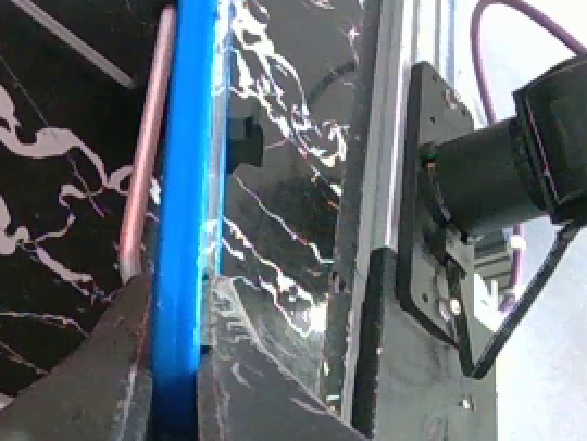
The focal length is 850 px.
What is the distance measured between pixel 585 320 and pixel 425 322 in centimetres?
27.0

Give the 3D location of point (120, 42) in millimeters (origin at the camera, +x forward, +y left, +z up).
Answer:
(365, 76, 79)

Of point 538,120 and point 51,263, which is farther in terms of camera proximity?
point 538,120

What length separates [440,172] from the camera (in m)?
0.534

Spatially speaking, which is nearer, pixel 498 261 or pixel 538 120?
pixel 538 120

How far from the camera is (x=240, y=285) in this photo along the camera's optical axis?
1.254ft

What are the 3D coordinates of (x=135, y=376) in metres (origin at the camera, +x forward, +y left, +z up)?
(0.099, 0.019, -0.018)

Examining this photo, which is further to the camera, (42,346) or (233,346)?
(42,346)

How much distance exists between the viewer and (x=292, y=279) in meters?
0.417

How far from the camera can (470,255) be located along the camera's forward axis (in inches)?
21.75

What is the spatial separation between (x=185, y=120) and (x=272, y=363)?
0.112 ft

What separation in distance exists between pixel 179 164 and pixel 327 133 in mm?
378

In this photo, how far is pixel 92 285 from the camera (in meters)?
0.312

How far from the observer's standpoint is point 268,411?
8.9cm

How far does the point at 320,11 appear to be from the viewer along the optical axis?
52.2 centimetres

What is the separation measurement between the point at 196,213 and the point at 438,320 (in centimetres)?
40.8

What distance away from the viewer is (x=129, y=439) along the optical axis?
0.082 m

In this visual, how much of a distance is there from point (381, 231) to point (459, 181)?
0.062 m

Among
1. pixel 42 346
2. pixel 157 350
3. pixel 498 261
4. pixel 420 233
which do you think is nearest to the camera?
pixel 157 350

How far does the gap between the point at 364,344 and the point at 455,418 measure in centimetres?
7.5

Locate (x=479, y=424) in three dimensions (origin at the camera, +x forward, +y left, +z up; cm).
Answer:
(50.8, -10.5, -11.7)

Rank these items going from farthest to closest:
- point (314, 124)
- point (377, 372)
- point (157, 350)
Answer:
point (314, 124) → point (377, 372) → point (157, 350)

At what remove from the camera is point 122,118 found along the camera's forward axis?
1.152ft
